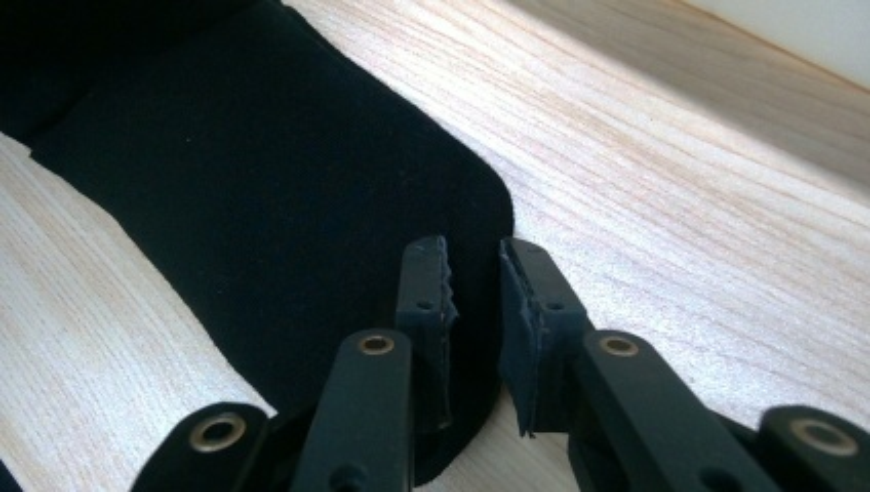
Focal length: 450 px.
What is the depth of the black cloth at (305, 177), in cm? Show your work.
True size: about 7.9 cm
Endpoints: (185, 298), (391, 92)
Size in the image = sqrt((391 - 185)^2 + (298 - 92)^2) = 291 px
Depth = focal length * true size / size in the image = 450 * 7.9 / 291 = 12.2 cm
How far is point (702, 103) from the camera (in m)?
0.116
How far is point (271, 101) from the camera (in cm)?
12.7
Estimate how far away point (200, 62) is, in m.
0.137
